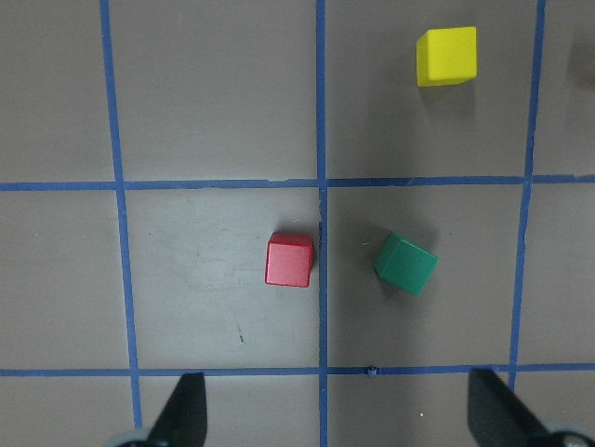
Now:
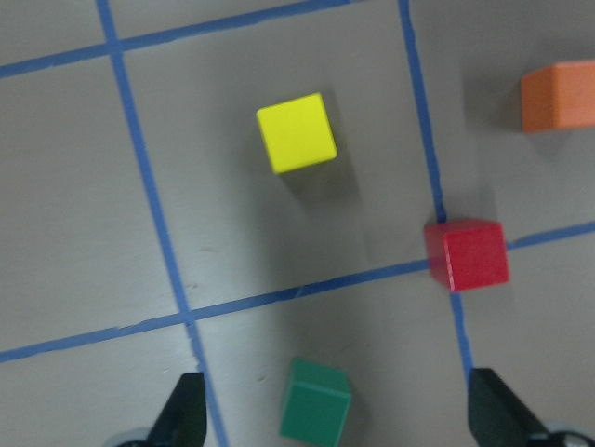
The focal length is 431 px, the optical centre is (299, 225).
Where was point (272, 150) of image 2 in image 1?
[431, 62]
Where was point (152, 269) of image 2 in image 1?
[305, 141]
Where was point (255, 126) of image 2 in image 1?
[411, 47]
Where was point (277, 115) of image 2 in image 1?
[441, 37]
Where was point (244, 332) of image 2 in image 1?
[361, 204]
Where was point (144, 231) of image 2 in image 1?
[306, 110]
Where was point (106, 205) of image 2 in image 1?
[283, 84]
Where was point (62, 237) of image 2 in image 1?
[244, 102]
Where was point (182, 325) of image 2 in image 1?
[317, 188]
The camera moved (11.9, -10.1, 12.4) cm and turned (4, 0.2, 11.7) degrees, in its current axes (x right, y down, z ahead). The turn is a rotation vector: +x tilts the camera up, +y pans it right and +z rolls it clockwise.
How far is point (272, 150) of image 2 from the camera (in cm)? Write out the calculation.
Match in image 1: (431, 62)
Lens distortion: small
Corrected for the turn = (431, 62) rotated by (-4, -0.2, -11.7) degrees = (394, 73)
Disparity in x = 394 - 272 = 122 px
Pixels from centre = 394 - 299 = 95 px
Depth = (focal length · move right - pixels from centre · move ahead) / disparity = (431 · 11.9 - 95 · 12.4) / 122 = (5128.9 - 1178) / 122 = 3950.9 / 122 = 32.4 cm
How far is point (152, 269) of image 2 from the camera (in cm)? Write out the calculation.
Match in image 1: (305, 141)
Lens distortion: small
Corrected for the turn = (305, 141) rotated by (-4, -0.2, -11.7) degrees = (290, 172)
Disparity in x = 290 - 152 = 138 px
Pixels from centre = 290 - 299 = -9 px
Depth = (focal length · move right - pixels from centre · move ahead) / disparity = (431 · 11.9 - (-9) · 12.4) / 138 = (5128.9 - (-111.6)) / 138 = 5240.5 / 138 = 38.0 cm
